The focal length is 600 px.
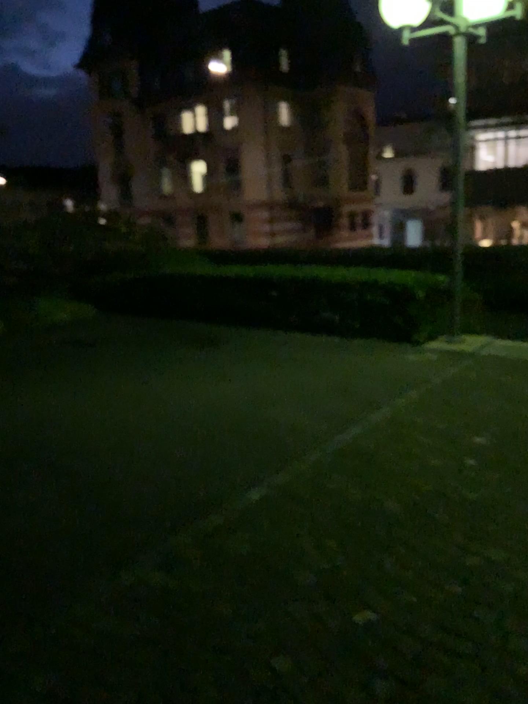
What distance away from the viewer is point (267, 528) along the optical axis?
2896 mm

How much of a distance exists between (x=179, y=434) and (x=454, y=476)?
1.88 m

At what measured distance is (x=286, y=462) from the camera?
12.0ft

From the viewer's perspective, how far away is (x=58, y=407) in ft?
16.2

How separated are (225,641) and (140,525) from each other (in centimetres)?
97

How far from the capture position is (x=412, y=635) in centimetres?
213

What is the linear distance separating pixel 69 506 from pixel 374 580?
167 cm

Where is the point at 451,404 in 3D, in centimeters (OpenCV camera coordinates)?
(145, 46, 460)

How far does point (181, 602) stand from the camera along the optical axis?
2.37 meters

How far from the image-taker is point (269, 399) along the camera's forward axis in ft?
16.2

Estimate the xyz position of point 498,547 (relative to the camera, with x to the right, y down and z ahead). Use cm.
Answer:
(104, 90, 265)

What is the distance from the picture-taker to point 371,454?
12.2ft

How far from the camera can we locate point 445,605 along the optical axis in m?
2.29

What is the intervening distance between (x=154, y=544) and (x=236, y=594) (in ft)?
1.85

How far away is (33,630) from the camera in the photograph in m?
2.24

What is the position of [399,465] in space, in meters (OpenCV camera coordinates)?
(0.81, 0.72, 3.55)

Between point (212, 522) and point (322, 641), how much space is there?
98cm
